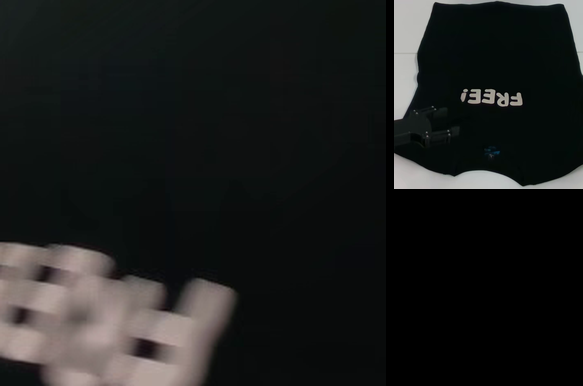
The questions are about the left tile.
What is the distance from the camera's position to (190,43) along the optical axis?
473 millimetres

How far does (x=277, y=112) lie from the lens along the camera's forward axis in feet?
1.345

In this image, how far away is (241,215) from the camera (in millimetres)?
389

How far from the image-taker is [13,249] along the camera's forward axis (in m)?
0.461

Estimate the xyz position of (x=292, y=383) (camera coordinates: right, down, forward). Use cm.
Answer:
(3.3, 6.3, 33.2)

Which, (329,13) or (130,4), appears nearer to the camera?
(329,13)

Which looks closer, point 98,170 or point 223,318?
point 223,318

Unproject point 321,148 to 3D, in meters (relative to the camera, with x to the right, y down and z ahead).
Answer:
(0.050, -0.017, 0.384)

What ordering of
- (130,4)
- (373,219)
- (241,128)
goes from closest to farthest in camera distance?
(373,219)
(241,128)
(130,4)

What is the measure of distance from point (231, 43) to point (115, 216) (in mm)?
96

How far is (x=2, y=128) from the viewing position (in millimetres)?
526

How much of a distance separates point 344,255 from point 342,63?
9.4 cm

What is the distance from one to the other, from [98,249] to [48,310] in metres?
0.032

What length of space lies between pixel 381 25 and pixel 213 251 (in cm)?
11.6

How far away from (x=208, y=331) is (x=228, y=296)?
0.014m

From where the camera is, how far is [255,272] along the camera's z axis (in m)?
0.369

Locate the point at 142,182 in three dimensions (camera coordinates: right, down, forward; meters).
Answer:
(-0.022, -0.005, 0.438)

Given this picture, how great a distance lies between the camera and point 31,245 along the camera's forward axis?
1.495 ft

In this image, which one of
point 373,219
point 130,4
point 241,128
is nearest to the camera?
point 373,219

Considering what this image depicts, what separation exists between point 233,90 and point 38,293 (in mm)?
121

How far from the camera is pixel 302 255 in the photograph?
36.0 cm

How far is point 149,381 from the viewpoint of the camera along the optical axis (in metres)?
0.370

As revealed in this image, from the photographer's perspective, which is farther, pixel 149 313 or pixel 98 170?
pixel 98 170
